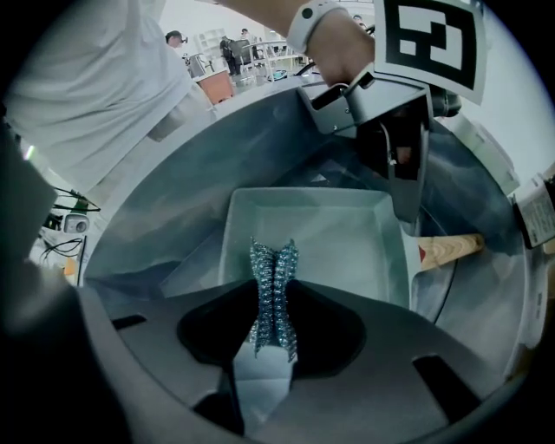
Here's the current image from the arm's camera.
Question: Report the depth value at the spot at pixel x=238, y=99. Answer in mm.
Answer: Looks like 102 mm.

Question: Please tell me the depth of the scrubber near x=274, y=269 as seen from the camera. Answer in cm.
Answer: Looks like 10.6 cm.

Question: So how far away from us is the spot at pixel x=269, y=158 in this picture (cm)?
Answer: Maybe 15.7 cm.

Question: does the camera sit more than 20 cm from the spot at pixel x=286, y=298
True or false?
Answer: false

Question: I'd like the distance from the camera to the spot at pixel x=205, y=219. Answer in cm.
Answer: About 14.7 cm from the camera.

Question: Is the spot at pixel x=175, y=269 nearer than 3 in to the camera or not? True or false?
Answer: false

